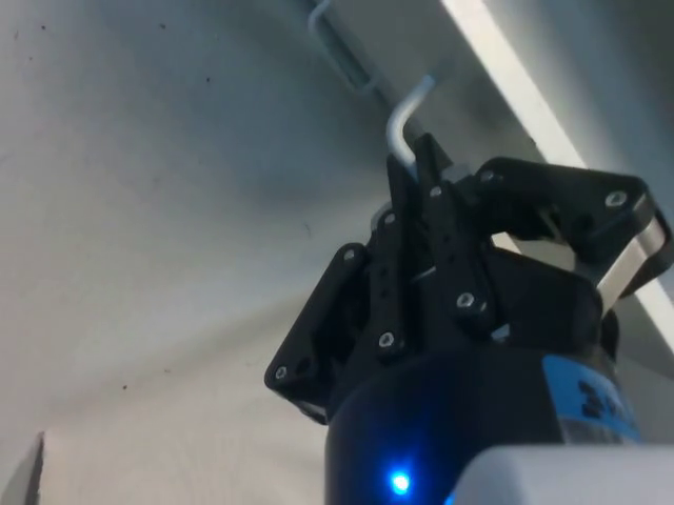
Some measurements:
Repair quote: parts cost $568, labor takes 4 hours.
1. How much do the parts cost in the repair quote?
$568
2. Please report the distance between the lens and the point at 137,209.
0.49 m
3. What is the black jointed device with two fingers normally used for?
It is used by a robot to grasp and hold objects.
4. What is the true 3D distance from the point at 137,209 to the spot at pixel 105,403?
0.16 m
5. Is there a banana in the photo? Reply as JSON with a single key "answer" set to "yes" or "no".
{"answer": "no"}
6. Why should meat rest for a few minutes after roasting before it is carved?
Resting helps the meat keep more of its juices when it is cut.
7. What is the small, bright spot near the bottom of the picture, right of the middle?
A glowing blue light
